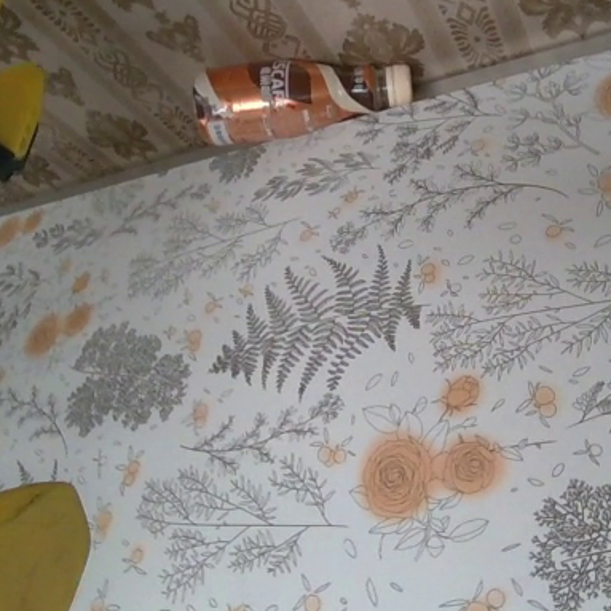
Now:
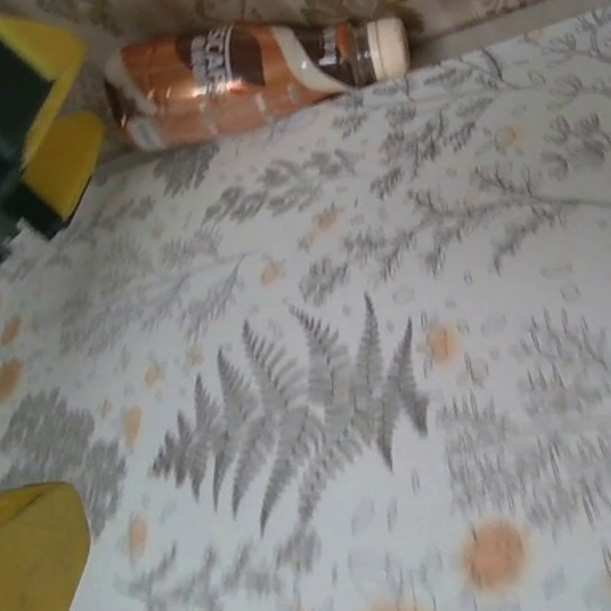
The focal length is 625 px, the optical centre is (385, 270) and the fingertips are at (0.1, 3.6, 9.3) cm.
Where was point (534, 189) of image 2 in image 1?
[495, 178]
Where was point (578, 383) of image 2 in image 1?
[517, 291]
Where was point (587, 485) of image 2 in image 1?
[520, 347]
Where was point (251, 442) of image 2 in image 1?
[291, 343]
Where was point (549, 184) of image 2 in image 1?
[505, 174]
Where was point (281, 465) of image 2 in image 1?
[315, 355]
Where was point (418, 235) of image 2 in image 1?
[417, 207]
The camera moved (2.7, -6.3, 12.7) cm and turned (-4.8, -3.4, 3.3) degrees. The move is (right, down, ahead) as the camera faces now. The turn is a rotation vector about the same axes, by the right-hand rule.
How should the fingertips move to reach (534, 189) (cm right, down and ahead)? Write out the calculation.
Match in image 1: (495, 178)
Lens distortion: small
With the camera's turn undone = (495, 178) rotated by (4.8, 3.4, -3.3) degrees = (529, 115)
Disparity in y = 115 − 189 = -74 px
Pixels from centre = 115 − 270 = -155 px
Depth = (focal length × move down − pixels from centre × move ahead) / disparity = (625 × (-6.3) − (-155) × 12.7) / (-74) = (-3937.5 − (-1968.5)) / (-74) = -1969 / (-74) = 26.6 cm
Right of the camera = (x − centre x) × depth / focal length = (534 − 385) × 26.6 / 625 = 6.3 cm
Down from the camera = (y − centre y) × depth / focal length = (189 − 270) × 26.6 / 625 = -3.4 cm
From the fingertips = (right, down, depth) − fingertips = (6.3, -3.4, 26.6) − (0.1, 3.6, 9.3) = (6.2, -7.0, 17.3) cm
Between the fingers? no
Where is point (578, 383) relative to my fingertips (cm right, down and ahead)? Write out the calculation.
Match in image 1: (517, 291)
Lens distortion: small
With the camera's turn undone = (517, 291) rotated by (4.8, 3.4, -3.3) degrees = (556, 230)
Disparity in y = 230 − 383 = -153 px
Pixels from centre = 230 − 270 = -40 px
Depth = (focal length × move down − pixels from centre × move ahead) / disparity = (625 × (-6.3) − (-40) × 12.7) / (-153) = (-3937.5 − (-508)) / (-153) = -3429.5 / (-153) = 22.4 cm
Right of the camera = (x − centre x) × depth / focal length = (578 − 385) × 22.4 / 625 = 6.9 cm
Down from the camera = (y − centre y) × depth / focal length = (383 − 270) × 22.4 / 625 = 4.0 cm
From the fingertips = (right, down, depth) − fingertips = (6.9, 4.0, 22.4) − (0.1, 3.6, 9.3) = (6.8, 0.4, 13.1) cm
Between the fingers? no
